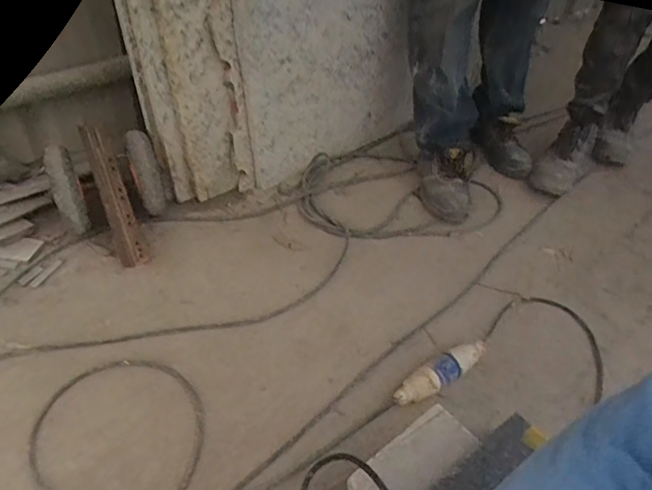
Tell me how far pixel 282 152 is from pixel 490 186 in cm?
56.4

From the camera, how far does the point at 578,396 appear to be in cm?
90.1

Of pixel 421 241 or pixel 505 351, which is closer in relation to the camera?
pixel 505 351

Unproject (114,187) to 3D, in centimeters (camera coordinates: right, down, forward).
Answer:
(-45.5, -12.3, 108.1)

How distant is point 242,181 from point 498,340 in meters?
0.70

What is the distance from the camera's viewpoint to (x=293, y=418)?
82.6 cm

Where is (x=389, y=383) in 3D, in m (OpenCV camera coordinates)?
(0.114, 0.246, 0.894)

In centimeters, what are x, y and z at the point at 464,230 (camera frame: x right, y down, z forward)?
(33.3, -3.4, 120.6)

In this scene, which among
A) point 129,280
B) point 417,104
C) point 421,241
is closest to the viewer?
point 129,280

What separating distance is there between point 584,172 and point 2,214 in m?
1.49

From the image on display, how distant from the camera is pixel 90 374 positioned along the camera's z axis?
855 millimetres

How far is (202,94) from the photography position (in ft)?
3.59

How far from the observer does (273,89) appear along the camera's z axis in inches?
44.66

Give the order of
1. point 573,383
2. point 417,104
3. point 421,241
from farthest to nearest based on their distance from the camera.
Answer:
point 417,104 → point 421,241 → point 573,383

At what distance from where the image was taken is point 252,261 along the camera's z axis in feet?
3.57

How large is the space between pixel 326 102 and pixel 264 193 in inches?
10.97

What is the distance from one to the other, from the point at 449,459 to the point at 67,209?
0.86 metres

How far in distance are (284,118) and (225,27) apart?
0.813ft

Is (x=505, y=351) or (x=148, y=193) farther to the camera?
(x=148, y=193)

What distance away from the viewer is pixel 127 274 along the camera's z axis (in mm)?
1037

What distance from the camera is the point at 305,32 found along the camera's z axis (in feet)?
3.67

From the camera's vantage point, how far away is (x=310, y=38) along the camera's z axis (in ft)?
3.76

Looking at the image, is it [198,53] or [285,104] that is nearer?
[198,53]
